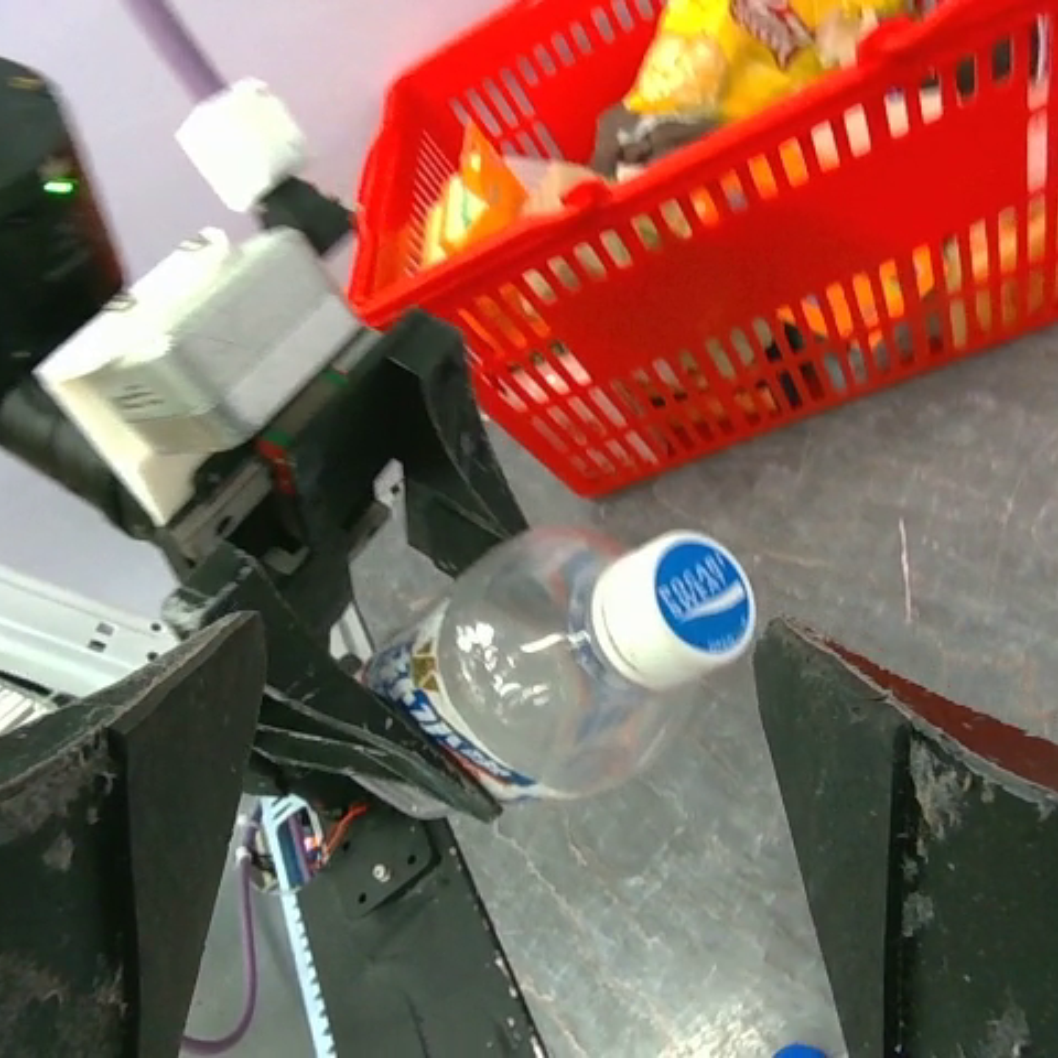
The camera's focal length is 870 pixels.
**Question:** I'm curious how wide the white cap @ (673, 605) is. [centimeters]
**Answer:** 3.5

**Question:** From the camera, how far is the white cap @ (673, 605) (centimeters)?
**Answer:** 17.5

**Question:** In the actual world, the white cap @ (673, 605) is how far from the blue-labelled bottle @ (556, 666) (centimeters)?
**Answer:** 3.9

